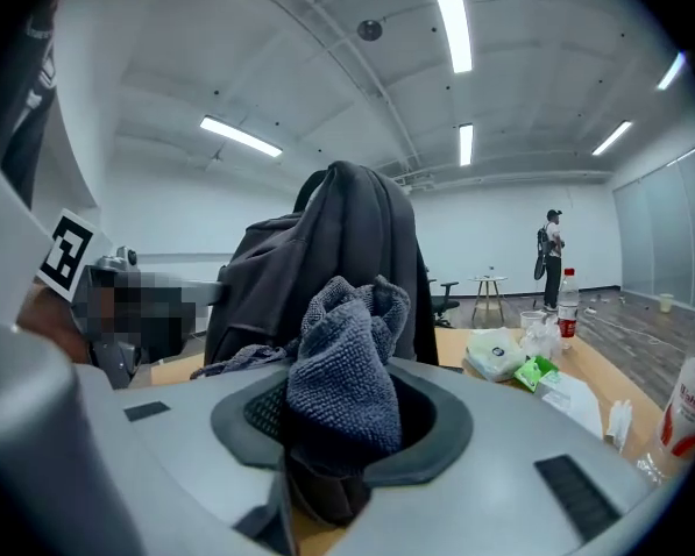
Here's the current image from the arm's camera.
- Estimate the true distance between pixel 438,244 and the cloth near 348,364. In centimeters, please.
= 462.6
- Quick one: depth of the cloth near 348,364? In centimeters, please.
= 7.1
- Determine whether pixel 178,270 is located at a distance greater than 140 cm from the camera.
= Yes
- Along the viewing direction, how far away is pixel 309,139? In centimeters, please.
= 269.1
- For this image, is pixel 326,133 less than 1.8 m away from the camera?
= No
